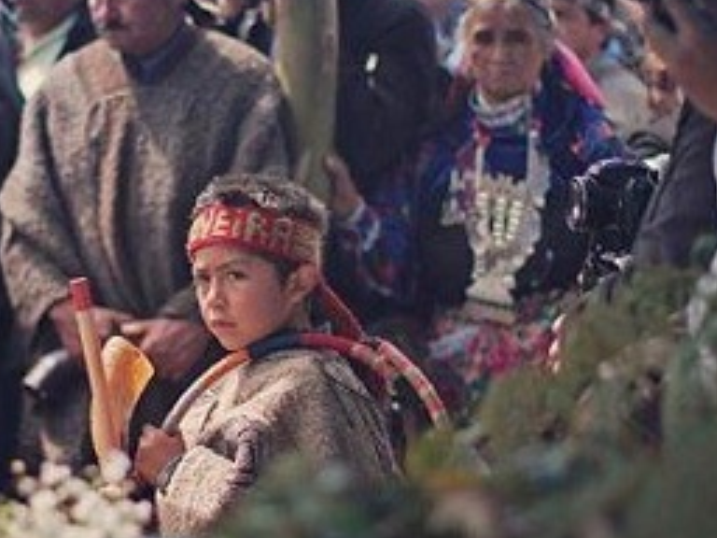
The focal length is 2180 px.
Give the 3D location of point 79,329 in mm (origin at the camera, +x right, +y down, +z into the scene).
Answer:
(-642, 139, 5011)

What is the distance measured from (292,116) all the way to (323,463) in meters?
1.49

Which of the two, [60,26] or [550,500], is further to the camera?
[60,26]

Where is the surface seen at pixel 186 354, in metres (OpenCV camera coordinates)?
(-0.40, 0.20, 5.06)

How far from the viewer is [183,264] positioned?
17.2ft

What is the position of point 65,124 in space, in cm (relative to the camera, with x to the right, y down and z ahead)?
(-72, -36, 538)

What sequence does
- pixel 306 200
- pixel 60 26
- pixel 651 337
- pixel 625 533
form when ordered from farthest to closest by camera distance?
1. pixel 60 26
2. pixel 306 200
3. pixel 651 337
4. pixel 625 533

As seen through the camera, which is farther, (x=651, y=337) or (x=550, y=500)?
(x=651, y=337)

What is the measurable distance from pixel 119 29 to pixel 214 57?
24cm

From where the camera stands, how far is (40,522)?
96.8 inches

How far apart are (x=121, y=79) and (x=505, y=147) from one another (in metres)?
1.02

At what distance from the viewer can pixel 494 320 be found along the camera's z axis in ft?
17.9

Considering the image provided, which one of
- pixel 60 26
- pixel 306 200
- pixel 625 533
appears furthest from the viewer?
pixel 60 26

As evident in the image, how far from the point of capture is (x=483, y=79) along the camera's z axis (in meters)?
5.74

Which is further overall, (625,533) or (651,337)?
(651,337)

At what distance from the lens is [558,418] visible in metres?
2.66

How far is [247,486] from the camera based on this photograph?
404cm

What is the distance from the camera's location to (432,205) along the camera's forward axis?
5680mm

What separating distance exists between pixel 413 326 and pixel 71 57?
1110 mm

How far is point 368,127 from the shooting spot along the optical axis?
569 cm

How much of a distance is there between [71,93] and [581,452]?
3.45 meters

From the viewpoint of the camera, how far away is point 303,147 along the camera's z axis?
534cm

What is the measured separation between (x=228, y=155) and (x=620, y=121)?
2.12 m
